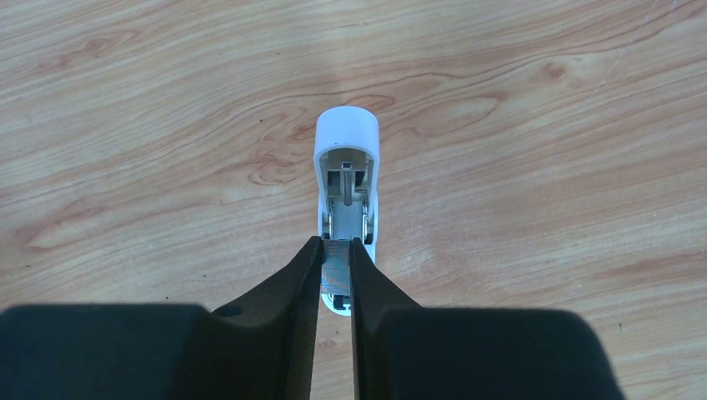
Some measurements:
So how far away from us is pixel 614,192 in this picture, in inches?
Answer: 7.2
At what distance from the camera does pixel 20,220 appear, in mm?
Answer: 187
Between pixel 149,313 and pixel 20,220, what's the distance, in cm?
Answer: 21.9
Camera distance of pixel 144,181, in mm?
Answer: 184
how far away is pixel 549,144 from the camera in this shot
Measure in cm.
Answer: 18.1
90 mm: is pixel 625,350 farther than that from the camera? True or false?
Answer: true
